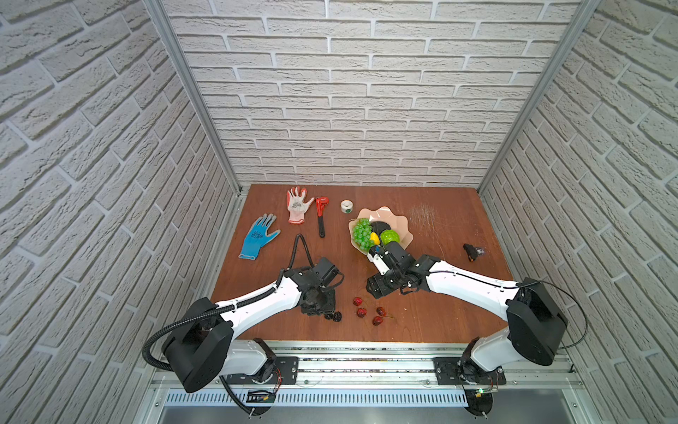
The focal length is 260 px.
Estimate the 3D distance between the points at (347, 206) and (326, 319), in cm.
49.6
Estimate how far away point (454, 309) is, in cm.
88.3
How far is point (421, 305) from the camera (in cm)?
89.2
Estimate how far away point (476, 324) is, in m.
0.85
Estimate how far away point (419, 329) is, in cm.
84.2
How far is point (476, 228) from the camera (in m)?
1.11
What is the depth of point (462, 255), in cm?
102.9
